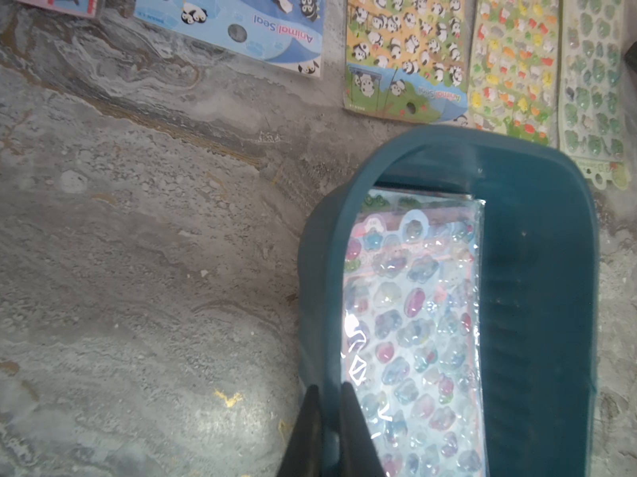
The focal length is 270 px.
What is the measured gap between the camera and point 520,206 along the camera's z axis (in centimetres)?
14.9

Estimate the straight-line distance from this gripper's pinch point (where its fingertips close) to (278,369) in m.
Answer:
0.071

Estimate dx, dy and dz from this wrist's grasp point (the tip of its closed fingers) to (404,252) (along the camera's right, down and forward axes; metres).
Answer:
(0.041, -0.045, 0.044)

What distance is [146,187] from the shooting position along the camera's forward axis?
0.140m

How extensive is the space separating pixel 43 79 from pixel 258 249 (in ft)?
0.392

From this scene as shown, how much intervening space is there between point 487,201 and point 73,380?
0.235m

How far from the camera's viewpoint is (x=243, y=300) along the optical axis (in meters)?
0.152

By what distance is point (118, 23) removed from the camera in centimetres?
13.7

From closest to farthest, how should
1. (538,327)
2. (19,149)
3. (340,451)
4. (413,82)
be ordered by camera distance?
(340,451), (19,149), (538,327), (413,82)

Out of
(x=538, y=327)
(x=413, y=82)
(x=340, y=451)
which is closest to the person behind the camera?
(x=340, y=451)

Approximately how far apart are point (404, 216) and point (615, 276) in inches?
11.03

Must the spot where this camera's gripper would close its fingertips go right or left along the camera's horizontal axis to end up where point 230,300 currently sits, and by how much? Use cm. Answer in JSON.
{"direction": "left", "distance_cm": 5.3}

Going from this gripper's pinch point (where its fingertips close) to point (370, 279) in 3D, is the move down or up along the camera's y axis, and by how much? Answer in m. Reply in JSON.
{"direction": "up", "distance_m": 0.033}

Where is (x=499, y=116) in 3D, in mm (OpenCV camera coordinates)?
(144, -91, 207)

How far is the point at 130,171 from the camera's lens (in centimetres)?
13.8

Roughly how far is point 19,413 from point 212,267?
99mm

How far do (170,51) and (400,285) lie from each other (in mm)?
165

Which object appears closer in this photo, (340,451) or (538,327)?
(340,451)

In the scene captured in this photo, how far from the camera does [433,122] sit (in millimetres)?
186

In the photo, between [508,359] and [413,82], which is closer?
[508,359]

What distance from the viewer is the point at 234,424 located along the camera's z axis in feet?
0.491

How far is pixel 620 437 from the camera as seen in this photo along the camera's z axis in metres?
0.254

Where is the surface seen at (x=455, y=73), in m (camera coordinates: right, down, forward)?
(0.100, -0.112, 0.192)

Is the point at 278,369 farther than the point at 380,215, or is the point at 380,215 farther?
the point at 278,369

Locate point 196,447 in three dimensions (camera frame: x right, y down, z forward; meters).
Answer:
(-0.064, 0.105, 0.144)

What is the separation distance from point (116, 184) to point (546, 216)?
22.5 cm

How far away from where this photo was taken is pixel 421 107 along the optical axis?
18.4cm
